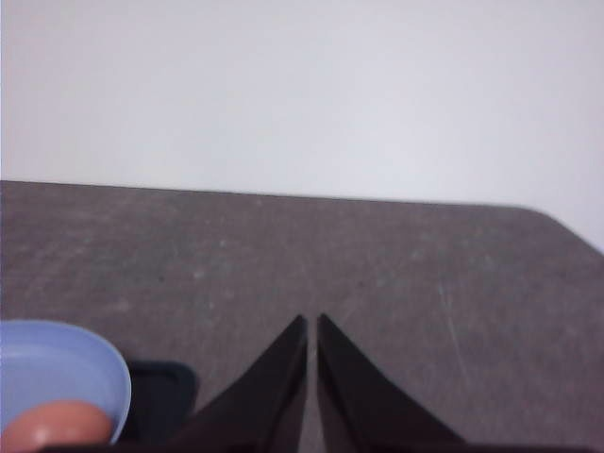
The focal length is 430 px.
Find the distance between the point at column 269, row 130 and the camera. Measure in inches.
About 27.5 in from the camera.

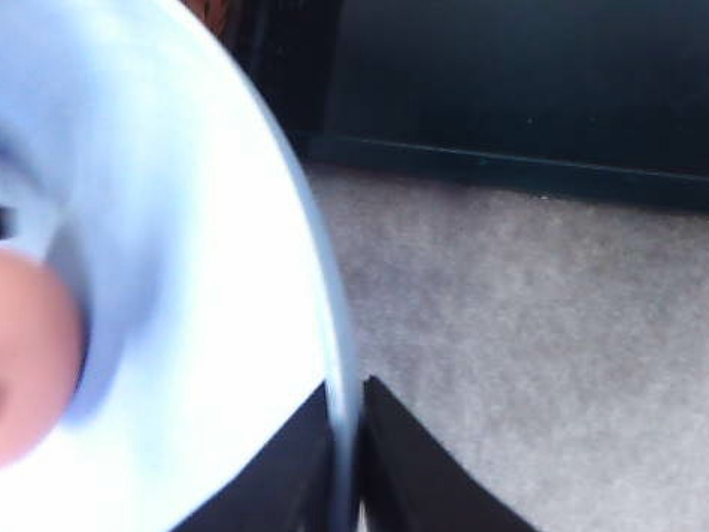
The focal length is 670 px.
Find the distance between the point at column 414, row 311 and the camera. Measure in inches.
About 9.8 in from the camera.

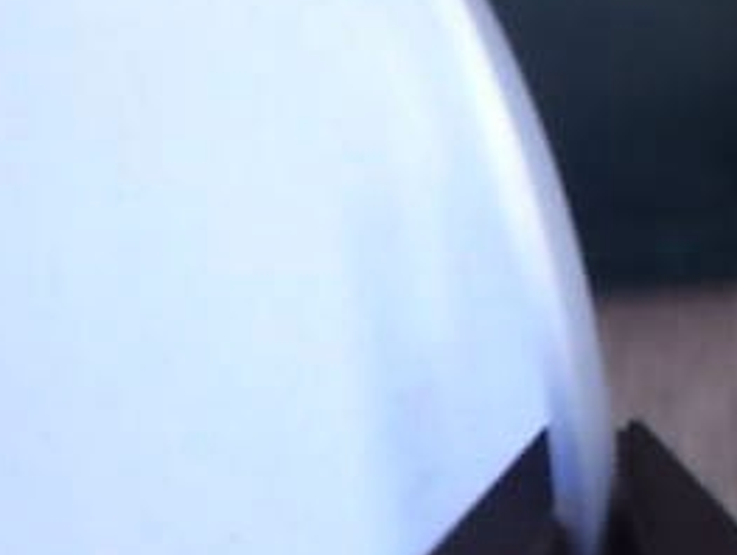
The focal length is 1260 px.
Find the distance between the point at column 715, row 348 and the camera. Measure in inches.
About 9.4 in from the camera.

